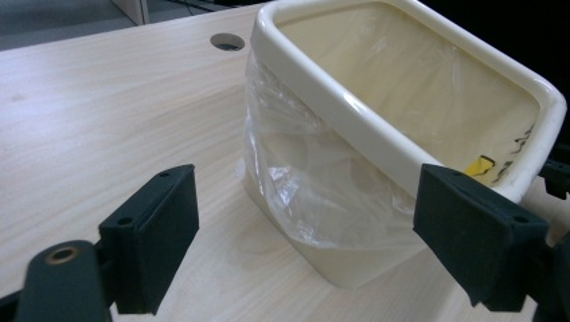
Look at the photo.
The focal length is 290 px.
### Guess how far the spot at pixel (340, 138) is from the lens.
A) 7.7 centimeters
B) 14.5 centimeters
B)

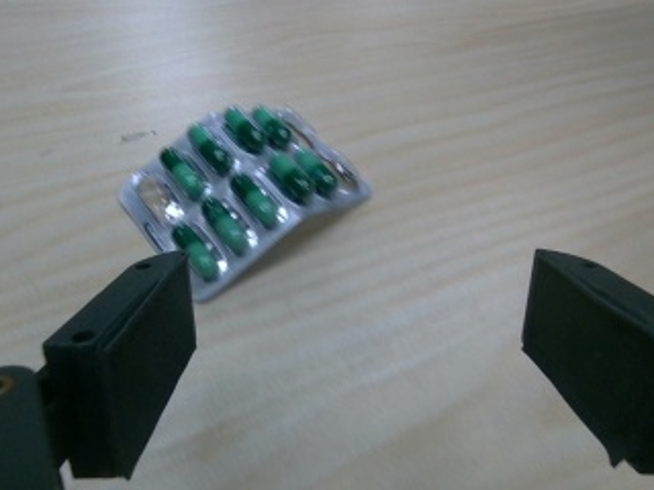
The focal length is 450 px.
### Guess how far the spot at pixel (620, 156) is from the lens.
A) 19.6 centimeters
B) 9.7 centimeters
A)

